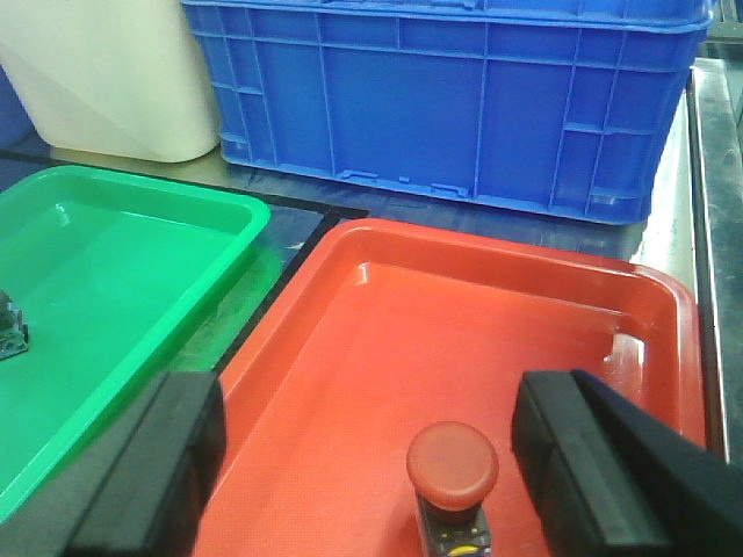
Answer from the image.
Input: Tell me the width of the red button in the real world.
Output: The red button is approximately 36mm in width.
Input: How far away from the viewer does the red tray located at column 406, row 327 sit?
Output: From the lens, the red tray located at column 406, row 327 is about 402mm away.
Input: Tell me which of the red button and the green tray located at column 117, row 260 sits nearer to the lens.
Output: The nearer to the camera, of the red button and the green tray located at column 117, row 260, is the red button.
